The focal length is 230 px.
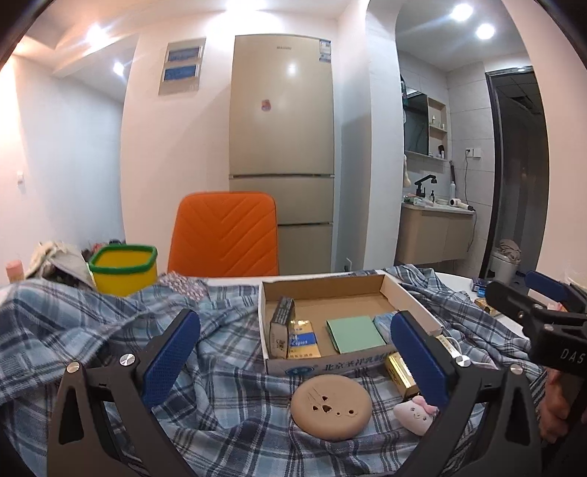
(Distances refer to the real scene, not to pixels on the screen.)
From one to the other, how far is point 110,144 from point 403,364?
3675 mm

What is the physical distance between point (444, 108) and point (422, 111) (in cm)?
37.5

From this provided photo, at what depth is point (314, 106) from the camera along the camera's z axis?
1000 mm

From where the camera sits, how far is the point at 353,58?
1.183 meters

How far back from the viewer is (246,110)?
0.947 metres

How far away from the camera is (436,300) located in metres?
0.334

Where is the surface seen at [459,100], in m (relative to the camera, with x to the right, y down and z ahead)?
(1.625, -1.374, 1.472)

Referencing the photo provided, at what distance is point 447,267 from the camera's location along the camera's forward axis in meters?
1.894

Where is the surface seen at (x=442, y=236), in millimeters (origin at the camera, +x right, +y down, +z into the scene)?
(1090, -23, 1415)

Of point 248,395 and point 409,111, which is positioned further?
point 409,111

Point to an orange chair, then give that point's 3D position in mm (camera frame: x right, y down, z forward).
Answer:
[224,235], at (-212, -10, 678)

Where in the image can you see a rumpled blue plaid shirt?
(90, 324)

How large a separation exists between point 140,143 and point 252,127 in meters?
0.991

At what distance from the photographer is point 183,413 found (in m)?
0.161

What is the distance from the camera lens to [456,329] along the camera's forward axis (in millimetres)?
283

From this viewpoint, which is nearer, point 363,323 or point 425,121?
point 363,323

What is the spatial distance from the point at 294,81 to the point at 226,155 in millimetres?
718

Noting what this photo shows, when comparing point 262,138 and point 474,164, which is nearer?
point 262,138

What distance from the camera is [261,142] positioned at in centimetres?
100.1
